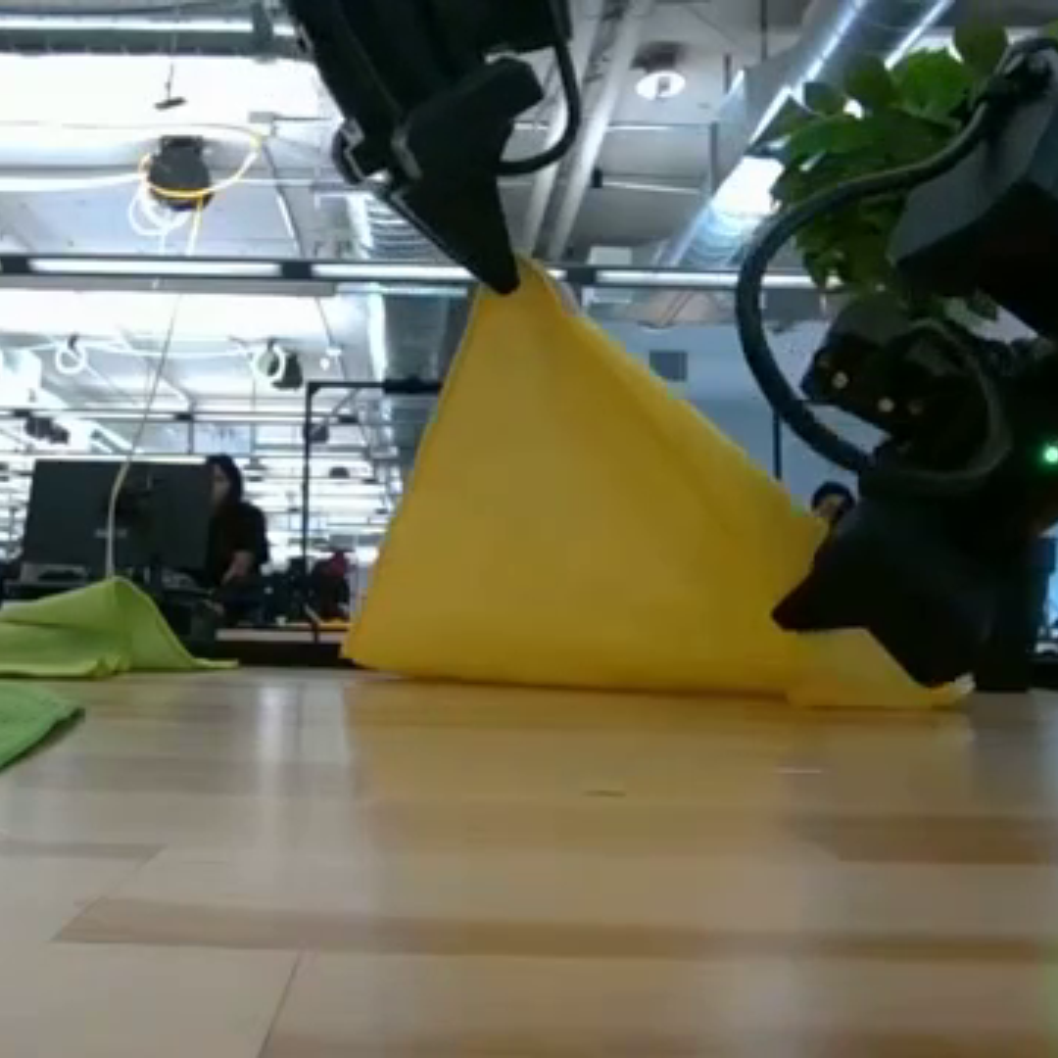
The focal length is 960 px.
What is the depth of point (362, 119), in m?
0.409
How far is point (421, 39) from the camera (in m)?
0.402
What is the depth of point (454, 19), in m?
0.399
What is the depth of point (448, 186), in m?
0.435
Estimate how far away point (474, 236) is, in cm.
44.6
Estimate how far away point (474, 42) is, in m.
0.403
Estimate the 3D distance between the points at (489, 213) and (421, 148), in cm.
9.6
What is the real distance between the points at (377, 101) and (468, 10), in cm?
5.3
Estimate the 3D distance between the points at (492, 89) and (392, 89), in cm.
7.1
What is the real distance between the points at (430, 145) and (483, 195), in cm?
9.1
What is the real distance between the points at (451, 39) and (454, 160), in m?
0.082
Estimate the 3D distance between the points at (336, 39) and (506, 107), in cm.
9.4
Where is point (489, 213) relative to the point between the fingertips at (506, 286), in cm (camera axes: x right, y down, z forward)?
-1.1, -2.7, -2.7
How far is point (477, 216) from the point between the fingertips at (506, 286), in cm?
4.1
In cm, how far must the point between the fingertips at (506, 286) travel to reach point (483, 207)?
4.3
